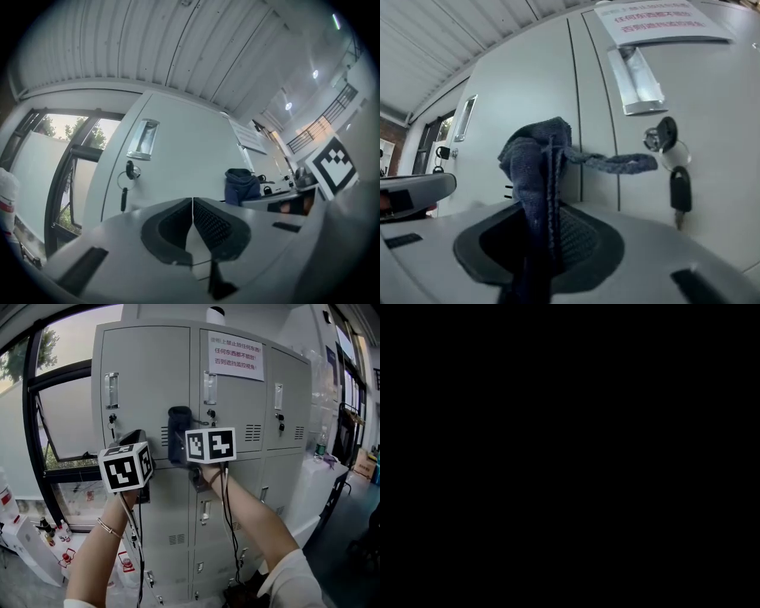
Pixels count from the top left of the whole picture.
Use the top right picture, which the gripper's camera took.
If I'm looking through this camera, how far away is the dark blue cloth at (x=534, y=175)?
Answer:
89 mm.
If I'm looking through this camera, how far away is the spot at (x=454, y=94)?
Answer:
1267 mm.
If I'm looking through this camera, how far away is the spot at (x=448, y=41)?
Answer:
716 mm.
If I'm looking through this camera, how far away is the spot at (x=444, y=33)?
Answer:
608 mm.
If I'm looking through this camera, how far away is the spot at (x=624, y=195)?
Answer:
106 mm.
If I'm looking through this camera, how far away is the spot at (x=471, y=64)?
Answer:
1012 mm.
